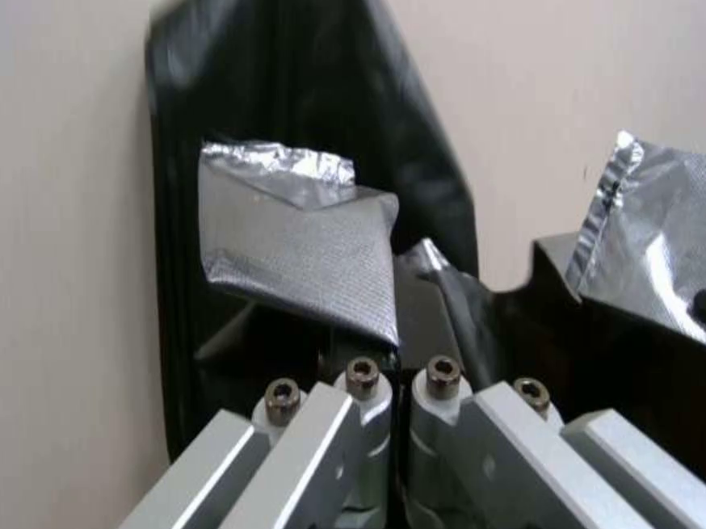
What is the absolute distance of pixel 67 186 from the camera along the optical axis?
317mm

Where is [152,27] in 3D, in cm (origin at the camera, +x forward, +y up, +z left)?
(27.8, 12.8, 14.4)

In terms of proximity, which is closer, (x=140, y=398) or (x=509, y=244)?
(x=140, y=398)

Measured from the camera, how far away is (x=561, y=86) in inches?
19.19

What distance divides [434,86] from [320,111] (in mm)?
148

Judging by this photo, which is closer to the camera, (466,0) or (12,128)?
(12,128)

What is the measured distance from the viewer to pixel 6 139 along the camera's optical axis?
0.297 metres

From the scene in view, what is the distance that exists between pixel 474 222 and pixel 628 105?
314 mm

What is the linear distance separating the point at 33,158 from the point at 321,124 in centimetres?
23.2

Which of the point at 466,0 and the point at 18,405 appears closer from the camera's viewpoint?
the point at 18,405

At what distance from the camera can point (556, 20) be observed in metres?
0.470

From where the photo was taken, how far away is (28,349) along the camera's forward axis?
1.064ft

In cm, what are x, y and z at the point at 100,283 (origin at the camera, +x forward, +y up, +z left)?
(33.7, -1.2, 22.0)

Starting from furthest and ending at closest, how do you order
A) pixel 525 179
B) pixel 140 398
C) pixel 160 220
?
pixel 525 179 > pixel 140 398 > pixel 160 220

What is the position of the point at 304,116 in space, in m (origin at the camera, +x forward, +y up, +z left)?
(0.338, 0.095, 0.041)

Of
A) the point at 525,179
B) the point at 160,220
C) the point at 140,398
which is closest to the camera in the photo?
the point at 160,220

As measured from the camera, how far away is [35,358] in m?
0.327

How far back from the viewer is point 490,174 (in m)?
0.468

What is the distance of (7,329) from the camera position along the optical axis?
12.45 inches

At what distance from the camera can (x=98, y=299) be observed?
1.110 feet

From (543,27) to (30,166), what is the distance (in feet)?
1.728

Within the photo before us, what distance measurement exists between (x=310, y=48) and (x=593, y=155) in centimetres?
40.3

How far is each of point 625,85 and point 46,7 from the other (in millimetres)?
641
